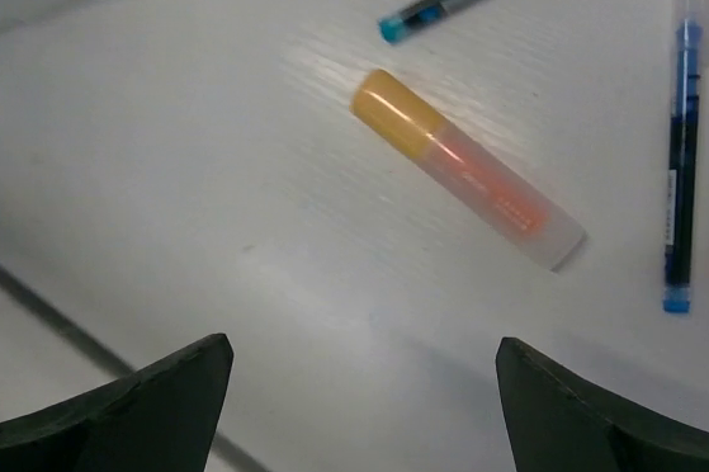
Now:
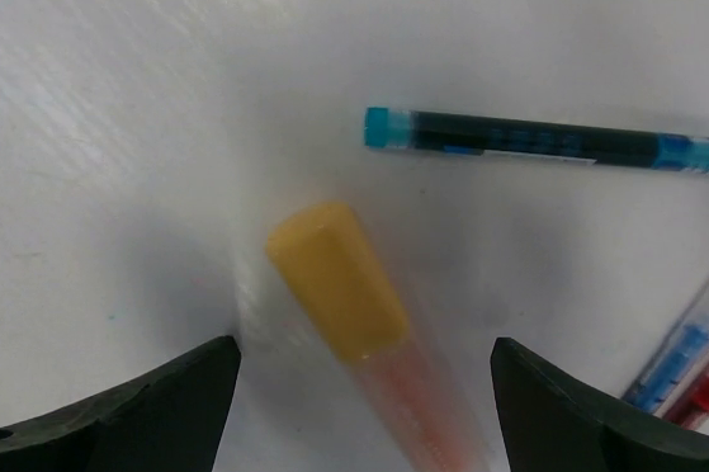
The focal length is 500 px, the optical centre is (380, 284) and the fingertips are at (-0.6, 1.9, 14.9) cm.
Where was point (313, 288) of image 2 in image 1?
[385, 120]
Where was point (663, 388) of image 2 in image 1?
[692, 84]
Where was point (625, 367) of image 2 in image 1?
[655, 92]
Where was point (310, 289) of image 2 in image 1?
[384, 122]
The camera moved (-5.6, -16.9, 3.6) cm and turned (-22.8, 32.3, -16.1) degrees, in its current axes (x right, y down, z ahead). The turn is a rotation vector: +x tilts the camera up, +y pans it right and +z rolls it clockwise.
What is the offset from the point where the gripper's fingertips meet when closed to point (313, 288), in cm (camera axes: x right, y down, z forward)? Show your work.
Match in image 1: (385, 120)
Lens distortion: small
Without the rotation = (385, 120) rotated by (22.8, -32.3, 16.1) degrees = (137, -247)
Disparity in y = -247 − 288 = -535 px
Pixels from centre = -247 − 284 = -531 px
Depth = (focal length × move down − pixels from centre × move ahead) ÷ disparity = (500 × (-16.9) − (-531) × 3.6) ÷ (-535) = (-8450 − (-1911.6)) ÷ (-535) = -6538.4 ÷ (-535) = 12.2 cm
Right of the camera = (x − centre x) × depth ÷ focal length = (313 − 380) × 12.2 ÷ 500 = -1.6 cm
Down from the camera = (y − centre y) × depth ÷ focal length = (288 − 284) × 12.2 ÷ 500 = 0.1 cm
From the fingertips = (right, down, depth) − fingertips = (-1.6, 0.1, 12.2) − (-0.6, 1.9, 14.9) = (-1.0, -1.8, -2.7) cm
Would the fingertips close on that exact spot? no
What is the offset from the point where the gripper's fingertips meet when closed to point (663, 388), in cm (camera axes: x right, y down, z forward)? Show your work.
Match in image 1: (692, 84)
Lens distortion: small
Without the rotation = (692, 84) rotated by (22.8, -32.3, 16.1) degrees = (475, -62)
Disparity in y = -62 − 388 = -450 px
Pixels from centre = -62 − 284 = -346 px
Depth = (focal length × move down − pixels from centre × move ahead) ÷ disparity = (500 × (-16.9) − (-346) × 3.6) ÷ (-450) = (-8450 − (-1245.6)) ÷ (-450) = -7204.4 ÷ (-450) = 16.0 cm
Right of the camera ≈ 9.2 cm
Down from the camera ≈ 3.4 cm
From the fingertips = (right, down, depth) − fingertips = (9.2, 3.4, 16.0) − (-0.6, 1.9, 14.9) = (9.8, 1.5, 1.1) cm
Would the fingertips close on that exact spot? no
